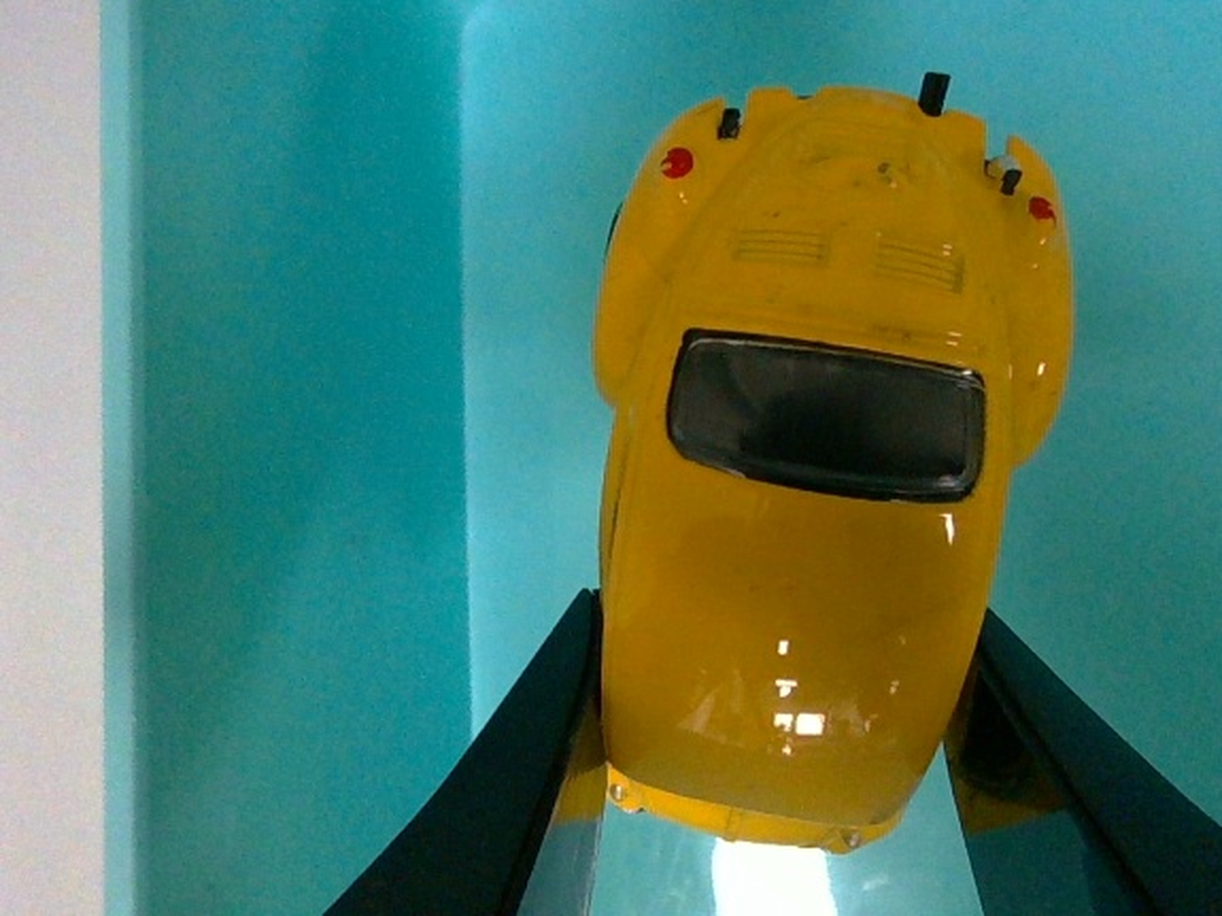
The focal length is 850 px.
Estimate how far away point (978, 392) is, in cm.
7.1
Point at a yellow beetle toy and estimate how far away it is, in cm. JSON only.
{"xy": [819, 449], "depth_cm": 7.2}
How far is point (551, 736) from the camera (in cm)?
7.1
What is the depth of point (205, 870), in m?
0.115
